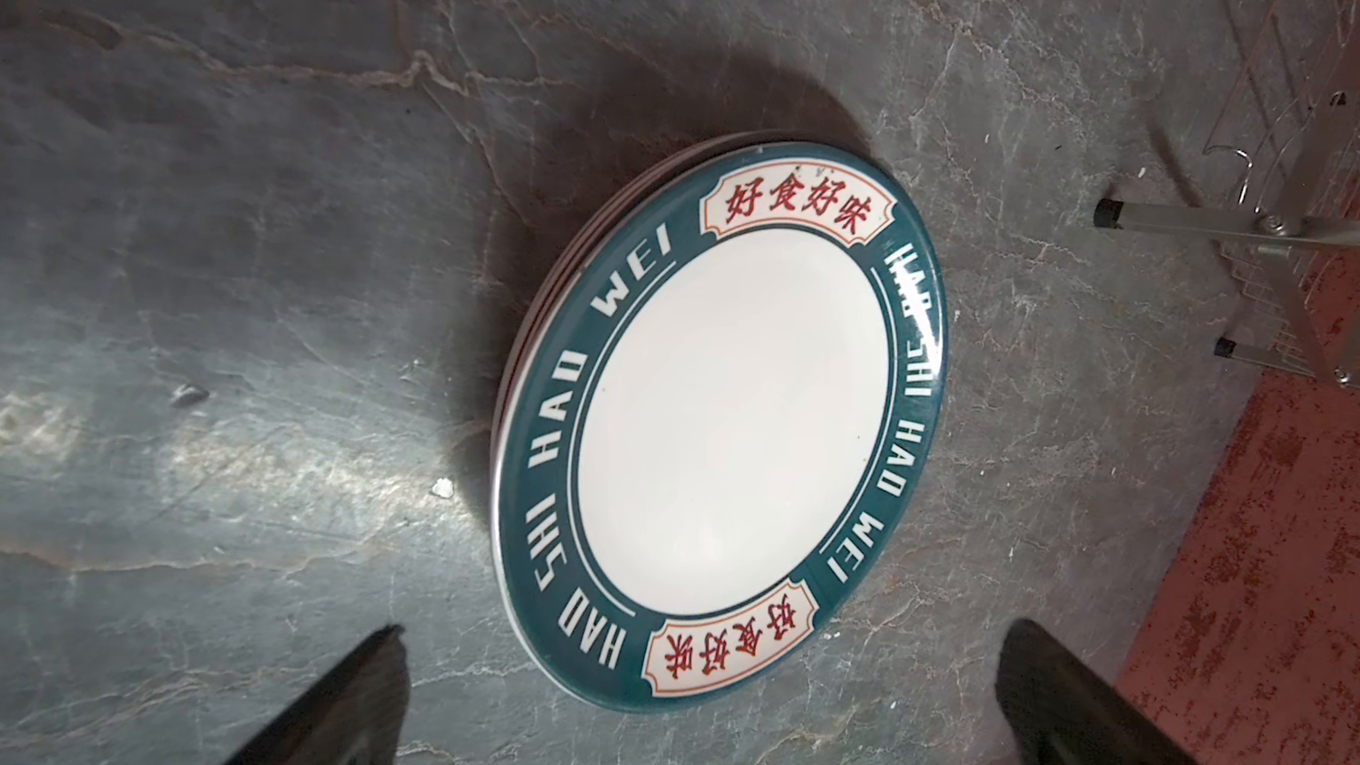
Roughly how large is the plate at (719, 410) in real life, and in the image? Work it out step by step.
Actual span ≈ 17.6 cm
Opposite edges: (634, 710), (795, 140)
Span in pixels = sqrt((795 - 634)^2 + (710 - 140)^2) = 592 px
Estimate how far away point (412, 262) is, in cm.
15.8
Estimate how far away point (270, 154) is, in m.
0.14
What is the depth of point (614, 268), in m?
0.15
